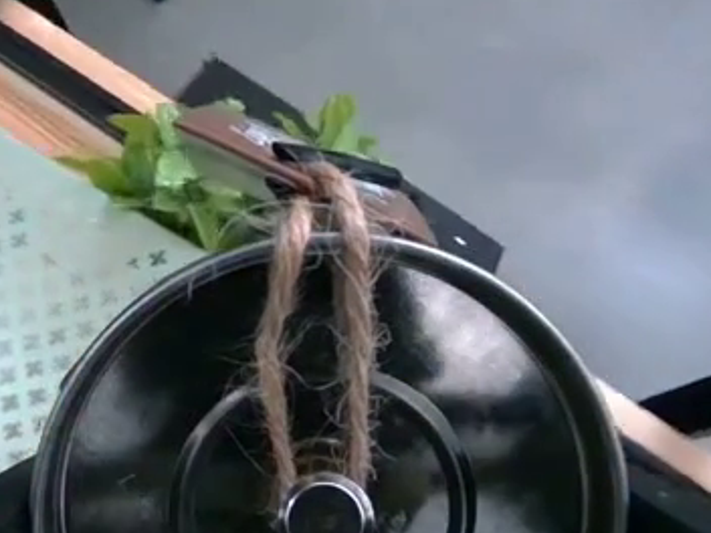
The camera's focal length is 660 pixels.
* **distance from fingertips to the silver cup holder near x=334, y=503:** 2.5 centimeters
